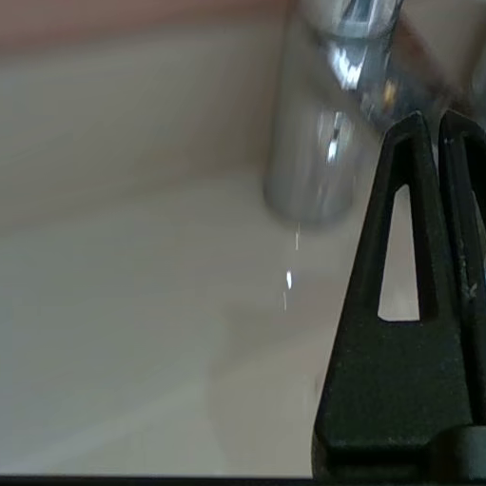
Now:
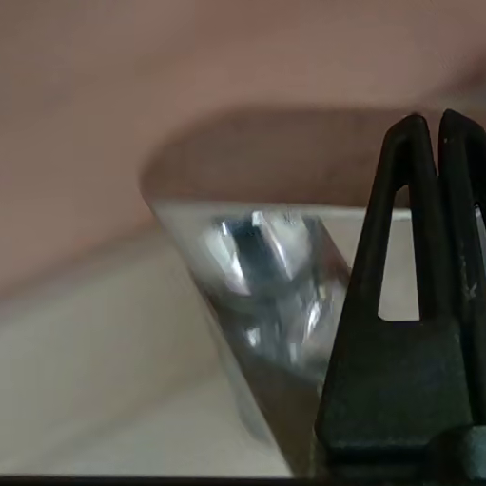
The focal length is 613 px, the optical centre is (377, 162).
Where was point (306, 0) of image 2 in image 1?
out of view
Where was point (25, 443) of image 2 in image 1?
[68, 193]
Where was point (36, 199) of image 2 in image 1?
out of view
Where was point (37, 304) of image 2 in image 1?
[123, 57]
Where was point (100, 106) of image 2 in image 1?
out of view
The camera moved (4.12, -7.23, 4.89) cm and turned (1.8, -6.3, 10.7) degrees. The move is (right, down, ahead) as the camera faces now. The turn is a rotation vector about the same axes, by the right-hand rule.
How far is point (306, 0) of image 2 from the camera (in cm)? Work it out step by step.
Same point in image 1: out of view, so can't triangulate
Estimated depth: about 22.2 cm
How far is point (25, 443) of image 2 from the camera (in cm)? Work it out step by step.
Same point in image 1: (68, 193)
Lens distortion: too large to triangulate
Estimated depth: about 26.2 cm
